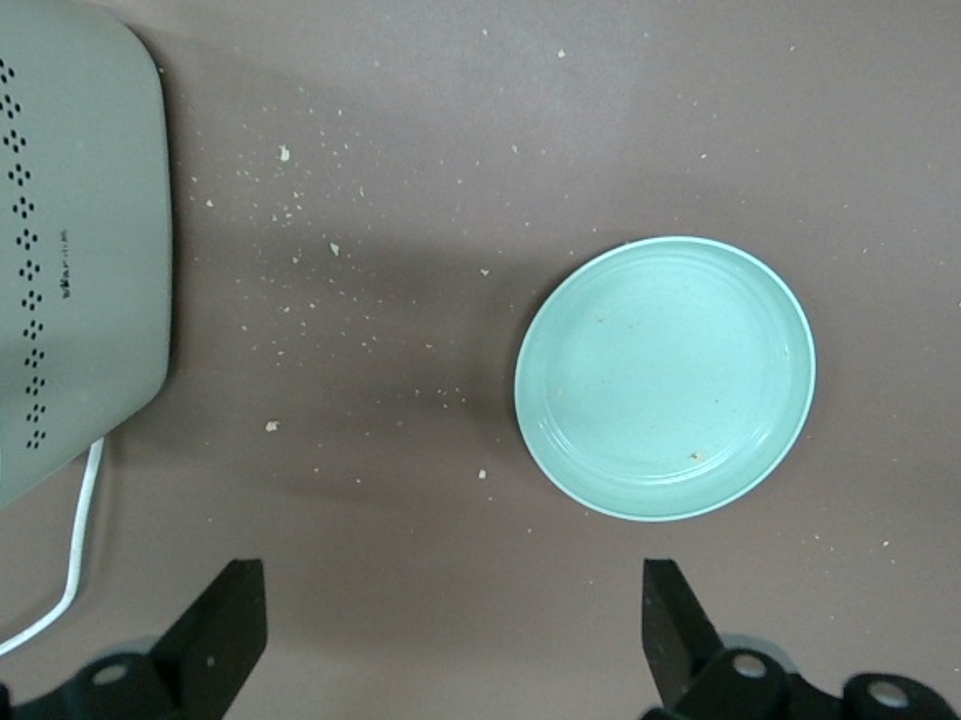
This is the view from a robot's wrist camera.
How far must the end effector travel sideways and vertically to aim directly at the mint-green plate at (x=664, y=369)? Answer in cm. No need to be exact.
Adjust 12 cm right and 1 cm up.
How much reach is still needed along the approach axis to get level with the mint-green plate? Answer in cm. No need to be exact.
Close to 28 cm.
